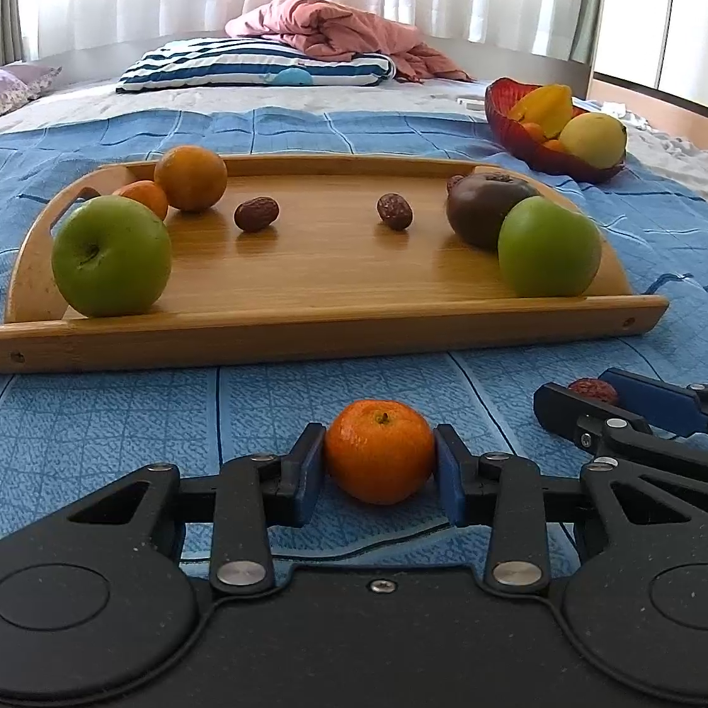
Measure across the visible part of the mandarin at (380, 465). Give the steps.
Actual size ≈ 3.3 cm
Opposite edges: (380, 400), (380, 505)
Size in pixels = 505 − 400 = 105 px
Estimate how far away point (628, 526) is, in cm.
6.7
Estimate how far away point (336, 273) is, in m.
0.264
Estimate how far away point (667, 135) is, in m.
1.031
